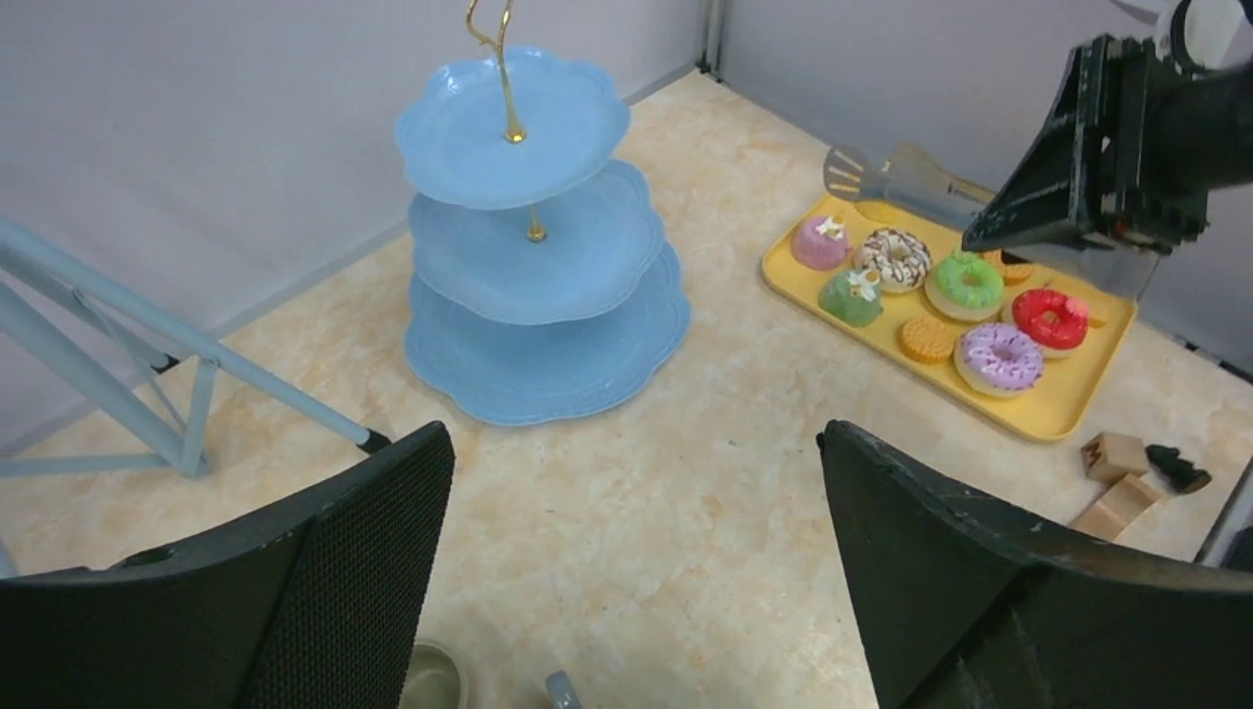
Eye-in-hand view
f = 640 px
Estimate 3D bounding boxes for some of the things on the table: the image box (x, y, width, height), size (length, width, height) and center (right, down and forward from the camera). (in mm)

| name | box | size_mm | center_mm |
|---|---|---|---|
| wooden block | [1082, 431, 68, 52] | [34, 33, 30] | [385, 86, 495] |
| blue three-tier stand | [395, 47, 295, 378] | [248, 172, 222] | [-69, -78, 501] |

